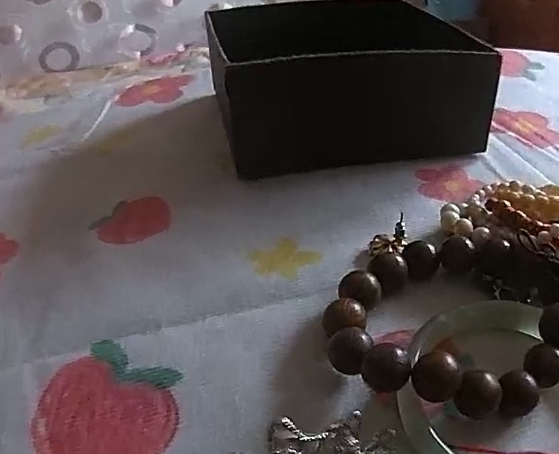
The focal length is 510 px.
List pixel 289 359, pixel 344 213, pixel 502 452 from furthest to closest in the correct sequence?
1. pixel 344 213
2. pixel 289 359
3. pixel 502 452

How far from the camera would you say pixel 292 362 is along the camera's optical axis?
0.15 metres

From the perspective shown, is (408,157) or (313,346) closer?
(313,346)

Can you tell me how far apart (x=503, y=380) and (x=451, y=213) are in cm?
7.9

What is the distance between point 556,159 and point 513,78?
0.441ft

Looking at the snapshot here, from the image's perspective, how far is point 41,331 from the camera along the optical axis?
0.555 ft

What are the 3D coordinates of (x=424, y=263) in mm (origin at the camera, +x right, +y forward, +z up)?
(50, 171, -11)

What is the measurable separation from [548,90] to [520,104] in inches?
2.14

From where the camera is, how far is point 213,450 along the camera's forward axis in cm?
12.7

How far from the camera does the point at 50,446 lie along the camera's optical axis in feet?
0.43

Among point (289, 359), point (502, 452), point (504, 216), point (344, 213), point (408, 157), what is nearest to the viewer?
point (502, 452)

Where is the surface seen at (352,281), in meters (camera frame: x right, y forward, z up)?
(0.023, 0.162, -0.017)

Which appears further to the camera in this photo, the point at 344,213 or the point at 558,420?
the point at 344,213

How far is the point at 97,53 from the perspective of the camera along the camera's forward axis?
1.89 meters

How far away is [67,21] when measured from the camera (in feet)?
5.83

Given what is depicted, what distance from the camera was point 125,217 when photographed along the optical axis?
0.726ft

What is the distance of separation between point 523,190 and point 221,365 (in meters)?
0.14

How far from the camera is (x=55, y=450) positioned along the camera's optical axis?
0.13 metres

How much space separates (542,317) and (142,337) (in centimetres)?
12.8

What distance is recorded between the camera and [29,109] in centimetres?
107.5

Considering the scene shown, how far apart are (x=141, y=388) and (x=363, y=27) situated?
0.27m

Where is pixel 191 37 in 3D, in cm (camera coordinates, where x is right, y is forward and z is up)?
(-36.2, 199.8, 80.1)

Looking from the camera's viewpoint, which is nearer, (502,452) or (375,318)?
(502,452)
